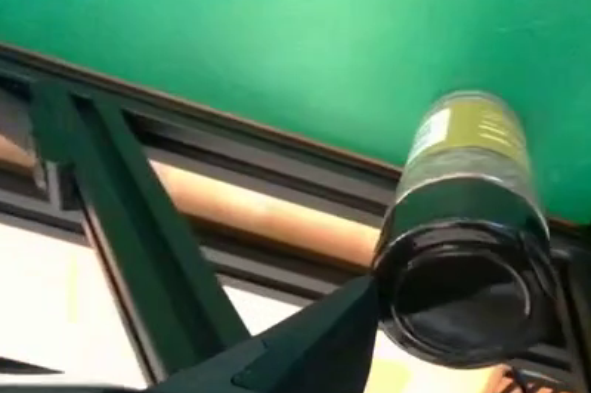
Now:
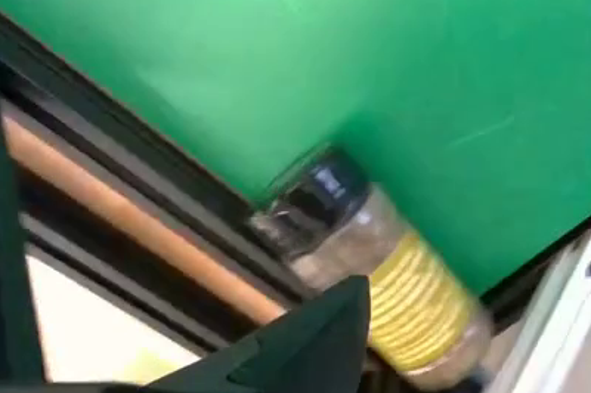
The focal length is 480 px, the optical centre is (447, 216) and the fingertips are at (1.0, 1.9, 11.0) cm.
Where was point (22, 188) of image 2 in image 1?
[194, 228]
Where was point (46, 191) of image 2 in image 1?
[209, 223]
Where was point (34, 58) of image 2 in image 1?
[160, 107]
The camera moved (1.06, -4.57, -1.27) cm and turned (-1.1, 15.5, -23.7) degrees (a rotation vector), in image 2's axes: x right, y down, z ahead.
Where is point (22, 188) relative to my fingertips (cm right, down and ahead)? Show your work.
Same point in image 1: (194, 228)
Lens distortion: small
Without the rotation = (194, 228) rotated by (1.1, -15.5, 23.7) degrees = (22, 66)
Shift in y = 66 - 188 = -122 px
Pixels from centre = 66 - 216 = -150 px
Depth = (focal length * move down - pixels from centre * move ahead) / shift = (480 * (-4.57) - (-150) * (-1.27)) / (-122) = (-2193.6 - 190.5) / (-122) = -2384.1 / (-122) = 19.5 cm
Right of the camera ~ -17.5 cm
Down from the camera ~ -1.1 cm
From the fingertips = (right, down, depth) - fingertips = (-17.5, -1.1, 19.5) - (1.0, 1.9, 11.0) = (-18.5, -3.0, 8.5) cm
Between the fingers? no
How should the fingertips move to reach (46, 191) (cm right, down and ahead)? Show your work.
Same point in image 1: (209, 223)
Lens distortion: small
Without the rotation = (209, 223) rotated by (1.1, -15.5, 23.7) degrees = (45, 69)
Shift in y = 69 - 191 = -122 px
Pixels from centre = 69 - 216 = -147 px
Depth = (focal length * move down - pixels from centre * move ahead) / shift = (480 * (-4.57) - (-147) * (-1.27)) / (-122) = (-2193.6 - 186.69) / (-122) = -2380.29 / (-122) = 19.5 cm
Right of the camera ~ -16.5 cm
Down from the camera ~ -1.0 cm
From the fingertips = (right, down, depth) - fingertips = (-16.5, -1.0, 19.5) - (1.0, 1.9, 11.0) = (-17.5, -2.9, 8.5) cm
Between the fingers? no
